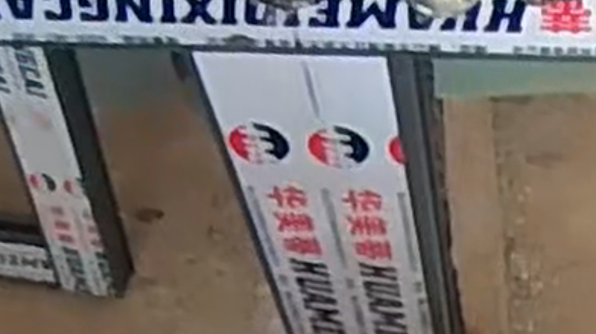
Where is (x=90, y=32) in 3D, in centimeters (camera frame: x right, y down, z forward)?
(-6.8, -4.5, 41.0)

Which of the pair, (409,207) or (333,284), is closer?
(409,207)

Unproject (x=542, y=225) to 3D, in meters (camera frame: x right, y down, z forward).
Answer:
(0.222, 0.054, 1.078)

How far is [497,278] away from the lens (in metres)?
1.044

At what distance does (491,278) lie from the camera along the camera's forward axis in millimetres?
1042

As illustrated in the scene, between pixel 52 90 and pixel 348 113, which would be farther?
pixel 52 90

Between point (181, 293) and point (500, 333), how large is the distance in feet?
0.976

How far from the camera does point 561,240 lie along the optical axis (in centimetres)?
106.7

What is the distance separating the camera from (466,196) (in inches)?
43.21

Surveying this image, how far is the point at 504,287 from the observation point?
1038 mm

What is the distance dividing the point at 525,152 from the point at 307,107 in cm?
72.8

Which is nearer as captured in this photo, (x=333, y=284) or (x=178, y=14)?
(x=178, y=14)

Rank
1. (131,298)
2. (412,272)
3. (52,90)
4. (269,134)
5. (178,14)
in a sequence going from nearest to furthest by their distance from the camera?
(178,14) < (269,134) < (412,272) < (52,90) < (131,298)

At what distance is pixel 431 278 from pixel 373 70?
0.470ft

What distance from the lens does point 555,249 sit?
1.062 m

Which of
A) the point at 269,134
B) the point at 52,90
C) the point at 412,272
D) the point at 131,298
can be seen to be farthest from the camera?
the point at 131,298

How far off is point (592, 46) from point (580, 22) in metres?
0.012

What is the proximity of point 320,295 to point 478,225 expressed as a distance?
1.854ft

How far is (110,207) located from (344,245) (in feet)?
1.894

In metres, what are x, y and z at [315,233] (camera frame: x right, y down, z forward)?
(0.007, 0.027, 0.491)

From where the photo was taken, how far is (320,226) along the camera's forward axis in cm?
48.6

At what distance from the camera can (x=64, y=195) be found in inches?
40.22

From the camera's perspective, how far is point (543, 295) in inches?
40.59
